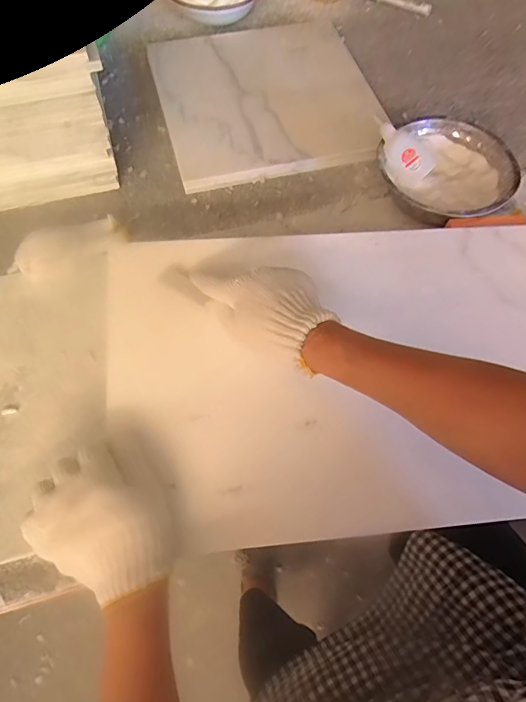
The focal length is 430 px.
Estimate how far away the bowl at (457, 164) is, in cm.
54.4
